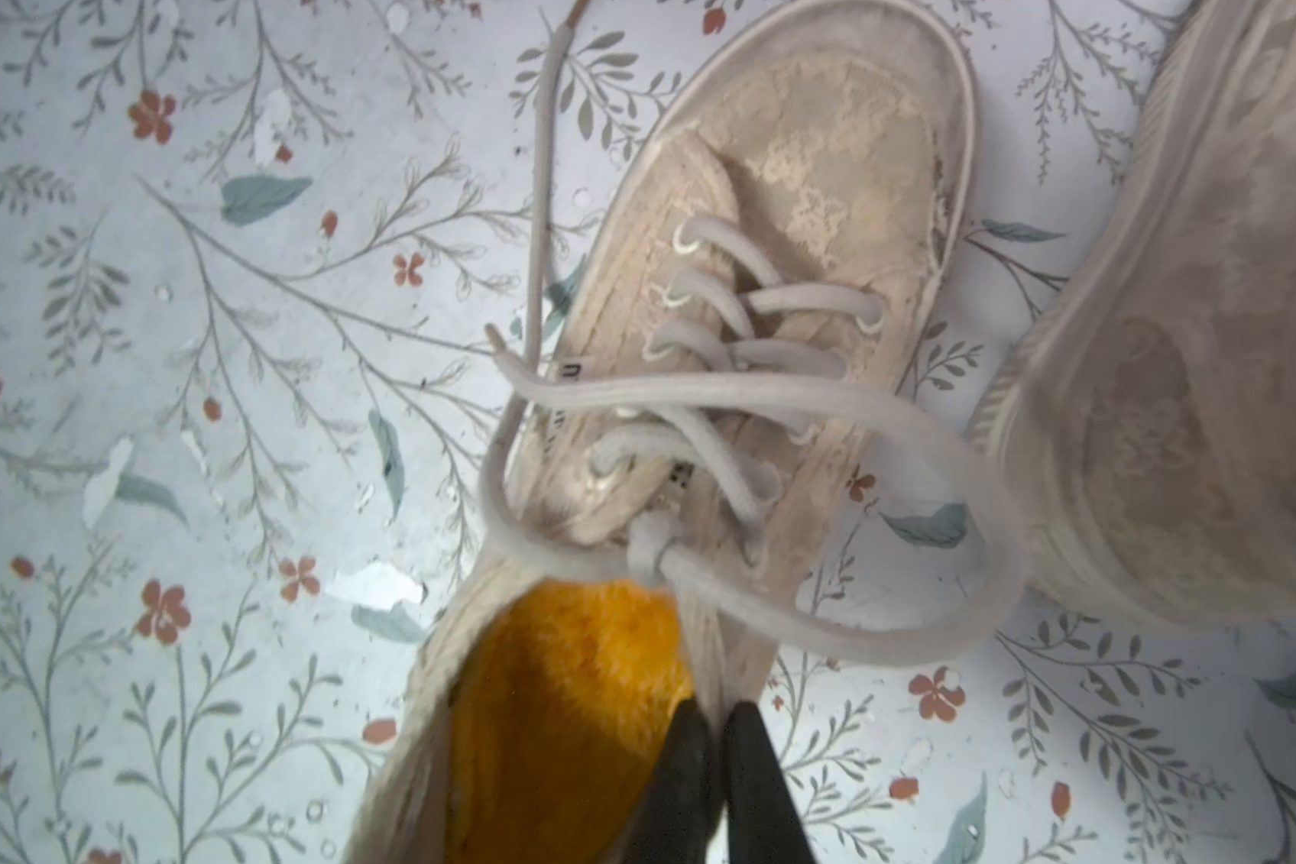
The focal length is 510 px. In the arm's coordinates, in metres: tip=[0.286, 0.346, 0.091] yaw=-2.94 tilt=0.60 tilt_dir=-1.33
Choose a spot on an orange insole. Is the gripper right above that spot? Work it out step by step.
Orange insole: at (561, 707)
Going straight down, the gripper lands at: (720, 733)
Error right in the image ≈ -0.034 m
Error up in the image ≈ 0.000 m
Image right, in the arm's axes = (cos(yaw), sin(yaw)) = (cos(-2.94), sin(-2.94)) = (-0.980, -0.200)
Image up, in the arm's axes = (-sin(yaw), cos(yaw)) = (0.200, -0.980)
Move = error right * image right + error up * image up = -0.034 * (-0.980, -0.200) + 0.000 * (0.200, -0.980) = (0.033, 0.007) m
Goal = tip + move = (0.286, 0.346) + (0.033, 0.007) = (0.319, 0.353) m
Distance to move = sqrt(0.033^2 + 0.007^2) = 0.034 m
Lined up (within 0.02 m)? 0.034 >= 0.02, so no
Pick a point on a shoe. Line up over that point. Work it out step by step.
Shoe: at (792, 176)
Going straight down, the gripper lands at: (720, 733)
Error right in the image ≈ 0.021 m
Error up in the image ≈ 0.136 m
Image right, in the arm's axes = (cos(yaw), sin(yaw)) = (cos(-2.94), sin(-2.94)) = (-0.980, -0.200)
Image up, in the arm's axes = (-sin(yaw), cos(yaw)) = (0.200, -0.980)
Move = error right * image right + error up * image up = 0.021 * (-0.980, -0.200) + 0.136 * (0.200, -0.980) = (0.007, -0.137) m
Goal = tip + move = (0.286, 0.346) + (0.007, -0.137) = (0.293, 0.209) m
Distance to move = sqrt(0.007^2 + (-0.137)^2) = 0.137 m
Lined up already (within 0.02 m)? 0.137 >= 0.02, so no
